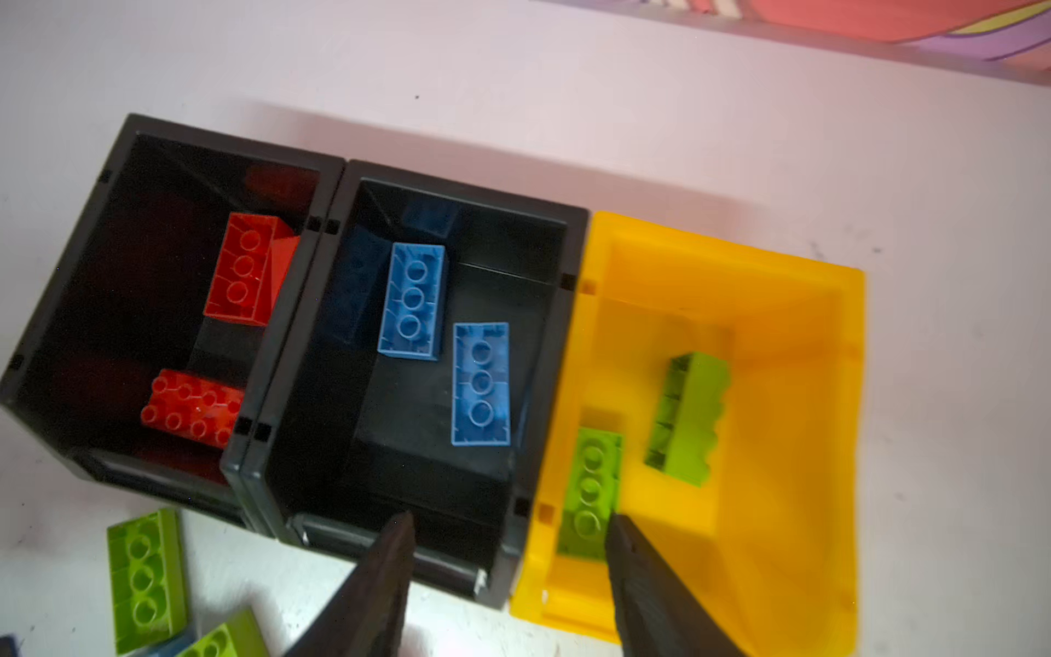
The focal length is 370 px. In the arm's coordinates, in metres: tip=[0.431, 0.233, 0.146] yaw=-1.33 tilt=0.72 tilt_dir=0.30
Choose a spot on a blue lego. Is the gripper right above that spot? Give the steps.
Blue lego: at (479, 340)
Going straight down, the gripper lands at: (508, 498)
Gap right in the image ≈ -0.018 m
Gap up in the image ≈ 0.070 m
Image right, in the arm's axes = (cos(yaw), sin(yaw)) = (cos(-1.33), sin(-1.33)) = (0.238, -0.971)
Image up, in the arm's axes = (-sin(yaw), cos(yaw)) = (0.971, 0.238)
Move = gap right × image right + gap up × image up = -0.018 × (0.238, -0.971) + 0.070 × (0.971, 0.238) = (0.064, 0.034) m
Target = tip + move = (0.431, 0.233) + (0.064, 0.034) = (0.495, 0.267) m
Length of the move = √(0.064² + 0.034²) = 0.072 m
Lined up (within 0.02 m)? 0.072 ≥ 0.02, so no
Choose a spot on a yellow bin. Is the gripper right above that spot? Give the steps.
Yellow bin: at (753, 537)
Going straight down, the gripper lands at: (508, 498)
Gap right in the image ≈ 0.118 m
Gap up in the image ≈ -0.023 m
Image right, in the arm's axes = (cos(yaw), sin(yaw)) = (cos(-1.33), sin(-1.33)) = (0.238, -0.971)
Image up, in the arm's axes = (-sin(yaw), cos(yaw)) = (0.971, 0.238)
Move = gap right × image right + gap up × image up = 0.118 × (0.238, -0.971) + (-0.023) × (0.971, 0.238) = (0.006, -0.120) m
Target = tip + move = (0.431, 0.233) + (0.006, -0.120) = (0.437, 0.113) m
Length of the move = √(0.006² + (-0.120)²) = 0.120 m
Lined up (within 0.02 m)? 0.120 ≥ 0.02, so no
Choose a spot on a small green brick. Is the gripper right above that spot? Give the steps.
Small green brick: at (148, 589)
Going straight down, the gripper lands at: (508, 498)
Gap right in the image ≈ -0.207 m
Gap up in the image ≈ -0.058 m
Image right, in the arm's axes = (cos(yaw), sin(yaw)) = (cos(-1.33), sin(-1.33)) = (0.238, -0.971)
Image up, in the arm's axes = (-sin(yaw), cos(yaw)) = (0.971, 0.238)
Move = gap right × image right + gap up × image up = -0.207 × (0.238, -0.971) + (-0.058) × (0.971, 0.238) = (-0.106, 0.187) m
Target = tip + move = (0.431, 0.233) + (-0.106, 0.187) = (0.325, 0.420) m
Length of the move = √((-0.106)² + 0.187²) = 0.215 m
Lined up (within 0.02 m)? 0.215 ≥ 0.02, so no
